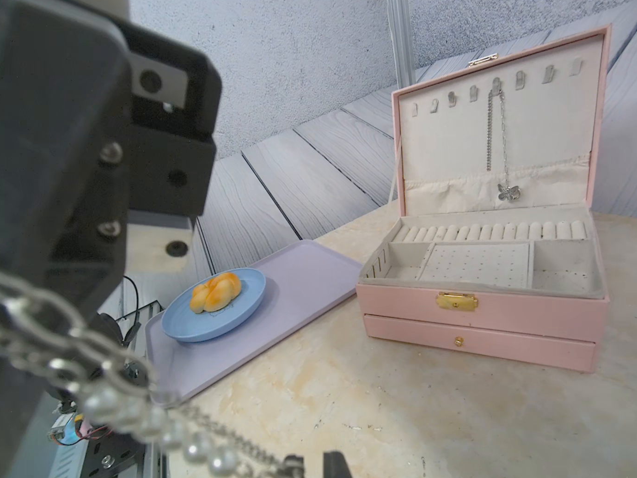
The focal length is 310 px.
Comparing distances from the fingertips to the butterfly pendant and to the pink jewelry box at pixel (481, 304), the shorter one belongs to the pink jewelry box.
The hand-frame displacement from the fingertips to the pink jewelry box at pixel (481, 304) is 16.0 cm right, 6.3 cm down and 19.3 cm forward.
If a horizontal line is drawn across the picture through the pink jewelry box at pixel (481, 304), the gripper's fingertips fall below it.
